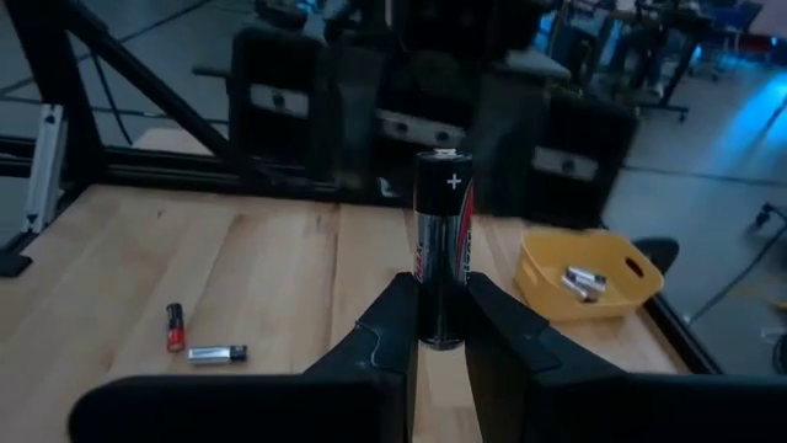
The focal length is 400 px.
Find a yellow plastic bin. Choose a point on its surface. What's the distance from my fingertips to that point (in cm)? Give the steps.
Where the fingertips would meet: at (435, 292), depth ≈ 10.9 cm
Yellow plastic bin: at (597, 251), depth ≈ 52.4 cm
Forward = object depth - fingertip depth = 52.4 - 10.9 = 41.5 cm
Right of the fingertips ≈ 25.3 cm
Down from the fingertips ≈ 1.8 cm
Straight-line distance = √(forward² + right² + down²) = √(41.5² + 25.3² + 1.8²) = 48.6 cm
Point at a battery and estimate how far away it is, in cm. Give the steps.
Location: (444, 165)
Edge pixels: (416, 249), (470, 249)
Size in pixels = 470 - 416 = 54 px
Real size ≈ 1.3 cm
Distance = focal length · real size / size in pixels = 400 · 1.3 / 54 = 9.6 cm
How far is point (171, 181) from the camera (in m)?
0.55
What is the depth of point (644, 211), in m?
2.51
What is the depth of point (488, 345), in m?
0.08
